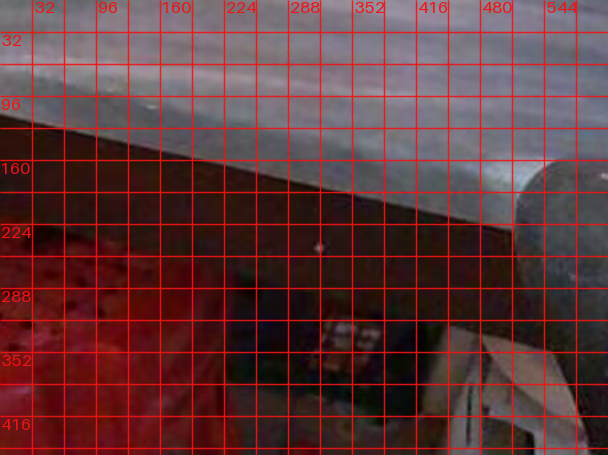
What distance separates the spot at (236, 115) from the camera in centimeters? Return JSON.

{"answer_cm": 21}

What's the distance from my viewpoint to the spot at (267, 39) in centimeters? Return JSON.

{"answer_cm": 23}

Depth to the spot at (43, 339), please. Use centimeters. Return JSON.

{"answer_cm": 45}

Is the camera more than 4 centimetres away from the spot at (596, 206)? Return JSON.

{"answer": true}

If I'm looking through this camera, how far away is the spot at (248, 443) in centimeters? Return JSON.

{"answer_cm": 91}

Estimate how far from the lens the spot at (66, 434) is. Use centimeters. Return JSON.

{"answer_cm": 49}

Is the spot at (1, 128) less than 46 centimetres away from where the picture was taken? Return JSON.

{"answer": true}

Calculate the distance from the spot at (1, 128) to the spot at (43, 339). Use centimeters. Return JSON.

{"answer_cm": 25}

